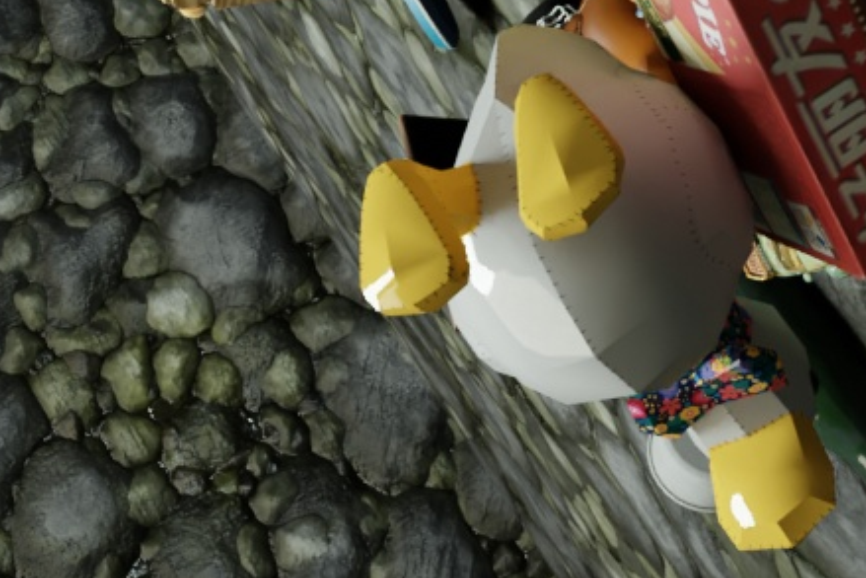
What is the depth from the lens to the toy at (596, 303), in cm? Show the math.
Edges: (365, 184), (833, 491)
Physical size across the view ≈ 24.9 cm
Size in the image = √((833 − 365)² + (491 − 184)²) = 560 px
Focal length ≈ 1810 px
Depth = focal length × physical size / size in the image = 1810 × 24.9 / 560 = 80.5 cm
